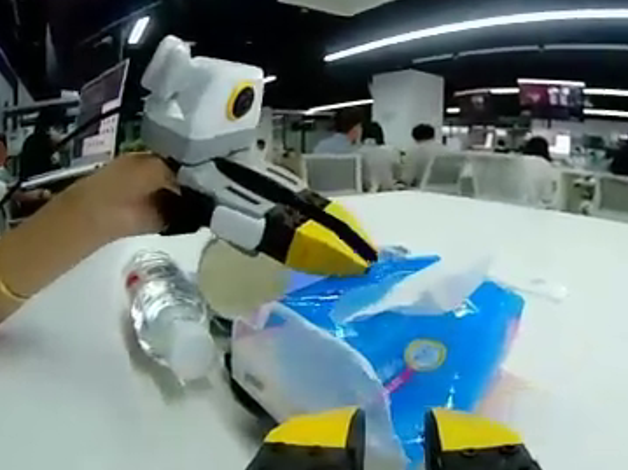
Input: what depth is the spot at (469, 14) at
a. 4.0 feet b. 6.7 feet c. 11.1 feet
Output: c
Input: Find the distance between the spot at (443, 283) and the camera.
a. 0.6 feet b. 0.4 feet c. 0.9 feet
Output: a
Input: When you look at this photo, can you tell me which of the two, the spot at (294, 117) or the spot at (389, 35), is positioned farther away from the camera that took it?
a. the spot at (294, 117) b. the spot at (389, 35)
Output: a
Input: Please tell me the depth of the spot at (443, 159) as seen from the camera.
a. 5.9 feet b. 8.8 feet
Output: b
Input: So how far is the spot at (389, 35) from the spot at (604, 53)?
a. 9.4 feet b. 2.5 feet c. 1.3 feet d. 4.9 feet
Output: a
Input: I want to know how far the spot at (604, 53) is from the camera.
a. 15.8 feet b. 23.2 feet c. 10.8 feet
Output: c
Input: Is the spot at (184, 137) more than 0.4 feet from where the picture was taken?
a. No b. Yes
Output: b
